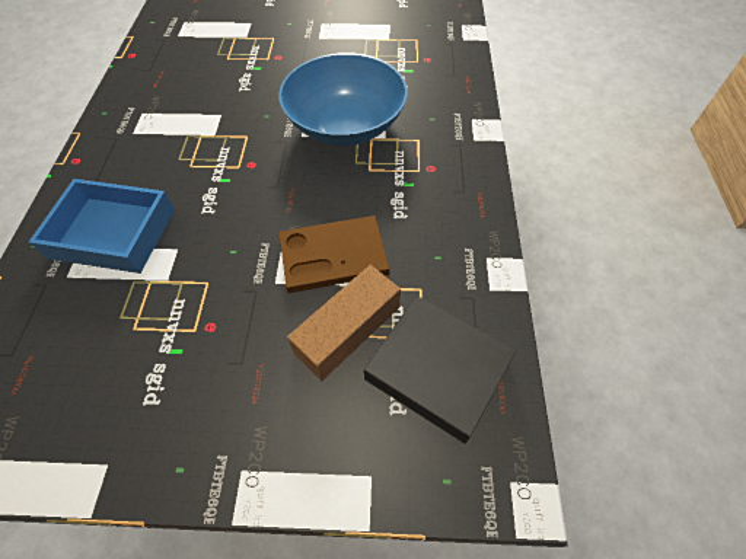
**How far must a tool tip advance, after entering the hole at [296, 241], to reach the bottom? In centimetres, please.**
0.6 centimetres

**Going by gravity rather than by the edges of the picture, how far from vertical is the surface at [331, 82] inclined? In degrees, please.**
41 deg

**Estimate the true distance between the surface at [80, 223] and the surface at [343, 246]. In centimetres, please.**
30.4 centimetres

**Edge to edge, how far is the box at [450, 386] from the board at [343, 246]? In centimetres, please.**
4.6 centimetres

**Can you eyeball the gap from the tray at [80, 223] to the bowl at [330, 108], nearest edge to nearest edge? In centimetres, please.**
16.6 centimetres

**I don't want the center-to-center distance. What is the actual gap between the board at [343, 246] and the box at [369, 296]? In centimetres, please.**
0.8 centimetres

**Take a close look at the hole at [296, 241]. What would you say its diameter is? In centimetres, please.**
2.2 centimetres

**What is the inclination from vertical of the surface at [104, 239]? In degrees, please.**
90 deg

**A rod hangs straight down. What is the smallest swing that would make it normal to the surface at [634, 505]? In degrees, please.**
0 deg

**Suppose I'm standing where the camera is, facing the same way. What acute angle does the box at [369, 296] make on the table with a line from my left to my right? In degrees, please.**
46 deg

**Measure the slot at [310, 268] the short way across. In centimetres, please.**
1.9 centimetres

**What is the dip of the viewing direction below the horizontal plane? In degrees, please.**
58 deg

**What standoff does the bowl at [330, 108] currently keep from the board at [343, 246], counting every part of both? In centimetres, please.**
9.9 centimetres

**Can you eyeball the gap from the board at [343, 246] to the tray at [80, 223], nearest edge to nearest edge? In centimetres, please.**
13.4 centimetres

